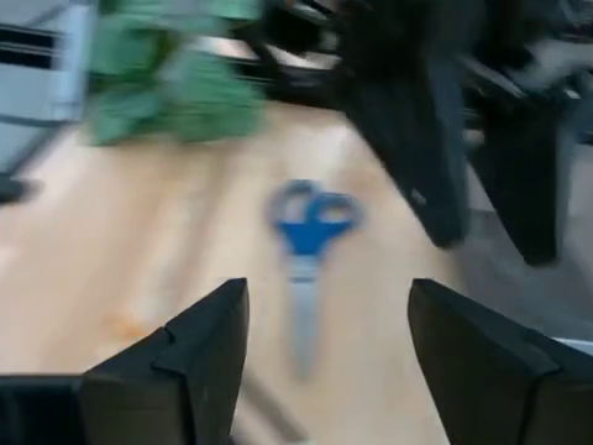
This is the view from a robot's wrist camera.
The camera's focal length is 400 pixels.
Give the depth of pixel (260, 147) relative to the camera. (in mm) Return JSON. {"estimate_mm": 430}
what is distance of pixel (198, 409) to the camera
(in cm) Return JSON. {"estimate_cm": 6.5}
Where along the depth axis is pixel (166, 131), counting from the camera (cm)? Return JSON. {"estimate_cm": 42.3}
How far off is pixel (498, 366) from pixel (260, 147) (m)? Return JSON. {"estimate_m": 0.386}
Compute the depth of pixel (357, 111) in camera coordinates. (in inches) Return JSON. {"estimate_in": 5.9}
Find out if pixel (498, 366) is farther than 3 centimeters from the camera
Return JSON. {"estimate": true}
